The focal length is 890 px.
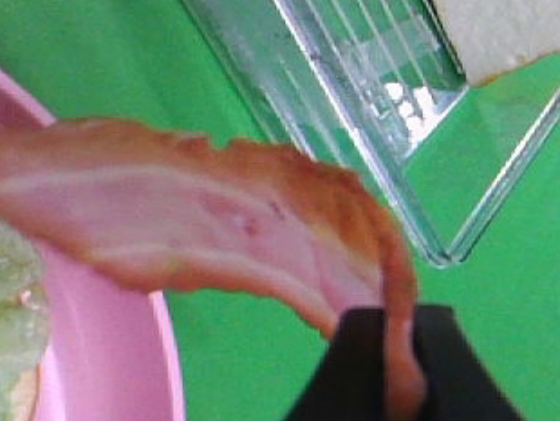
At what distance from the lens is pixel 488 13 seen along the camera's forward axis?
32.1 cm

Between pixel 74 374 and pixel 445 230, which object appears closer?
pixel 74 374

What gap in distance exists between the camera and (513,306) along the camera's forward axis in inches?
14.68

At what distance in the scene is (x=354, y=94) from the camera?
0.24 m

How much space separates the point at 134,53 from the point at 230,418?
0.11 metres

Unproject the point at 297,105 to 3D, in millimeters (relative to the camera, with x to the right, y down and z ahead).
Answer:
(5, -32, 273)

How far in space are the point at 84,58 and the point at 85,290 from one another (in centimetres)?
6.3

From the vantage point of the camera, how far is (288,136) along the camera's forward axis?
285mm

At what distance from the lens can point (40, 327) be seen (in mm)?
205

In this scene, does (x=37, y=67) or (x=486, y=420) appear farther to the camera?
(x=37, y=67)

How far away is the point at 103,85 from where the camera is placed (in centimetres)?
24.6

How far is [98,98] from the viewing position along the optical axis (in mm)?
245

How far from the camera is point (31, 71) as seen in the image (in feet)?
0.77

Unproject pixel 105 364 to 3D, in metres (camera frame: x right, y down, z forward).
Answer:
(-0.041, 0.036, 0.225)

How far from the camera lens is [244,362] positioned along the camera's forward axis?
277 mm

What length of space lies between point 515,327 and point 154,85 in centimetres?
19.7

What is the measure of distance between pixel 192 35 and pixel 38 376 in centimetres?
10.7

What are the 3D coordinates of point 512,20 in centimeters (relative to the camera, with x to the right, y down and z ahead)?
(8.5, -7.0, 31.7)

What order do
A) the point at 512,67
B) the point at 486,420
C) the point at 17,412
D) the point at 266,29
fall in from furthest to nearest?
the point at 512,67, the point at 266,29, the point at 17,412, the point at 486,420

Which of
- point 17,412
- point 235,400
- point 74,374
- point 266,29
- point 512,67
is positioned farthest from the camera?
point 512,67

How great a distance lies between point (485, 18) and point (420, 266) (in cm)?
9.6

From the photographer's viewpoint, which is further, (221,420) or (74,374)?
(221,420)

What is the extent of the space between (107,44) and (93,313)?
0.241ft
